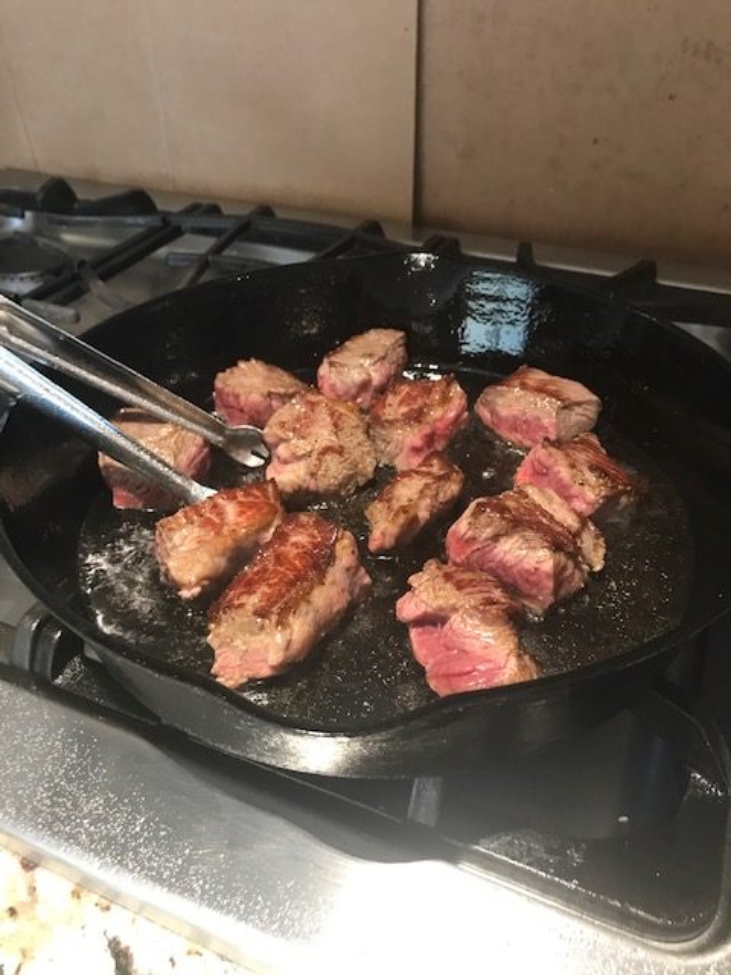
[INFO] the seared beef cube at (x=285, y=599) aperture needed: 37 mm
[INFO] approx. length of the seared beef cube at (x=285, y=599): 70 mm
[INFO] depth of the seared beef cube at (x=285, y=599): 459 mm
